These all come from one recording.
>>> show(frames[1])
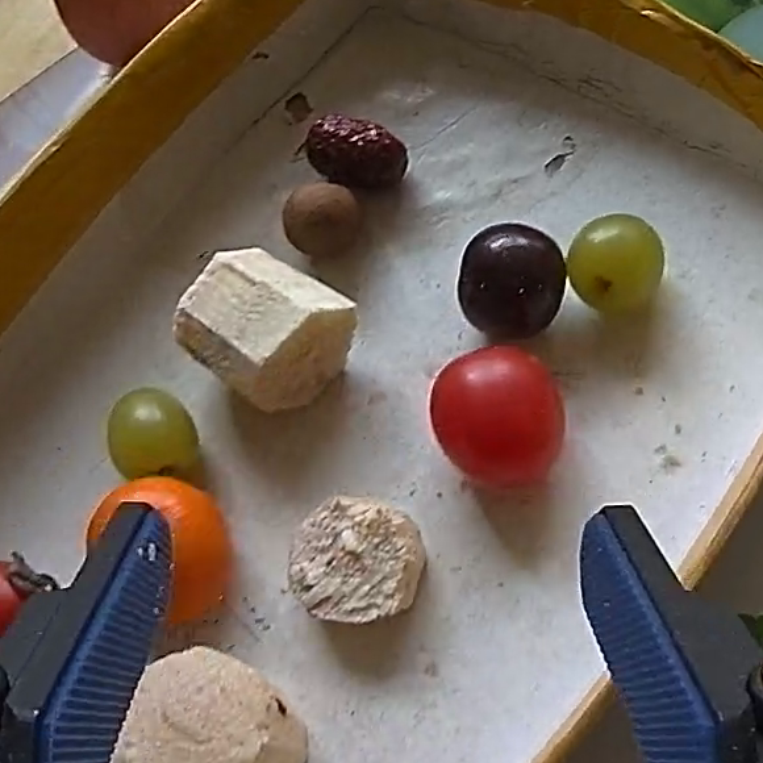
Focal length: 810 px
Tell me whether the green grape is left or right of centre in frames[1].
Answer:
left
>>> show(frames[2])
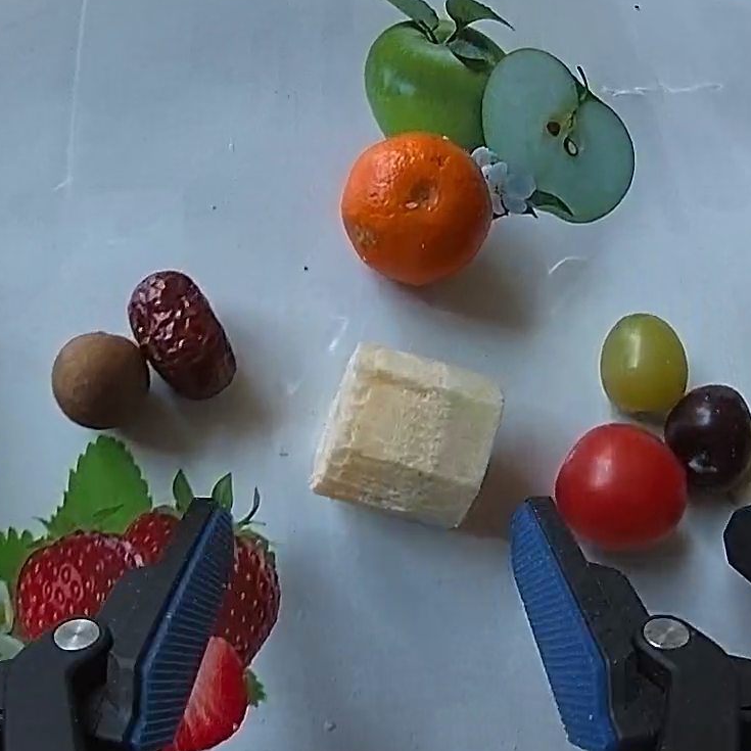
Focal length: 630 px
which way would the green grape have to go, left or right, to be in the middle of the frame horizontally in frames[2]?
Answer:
left
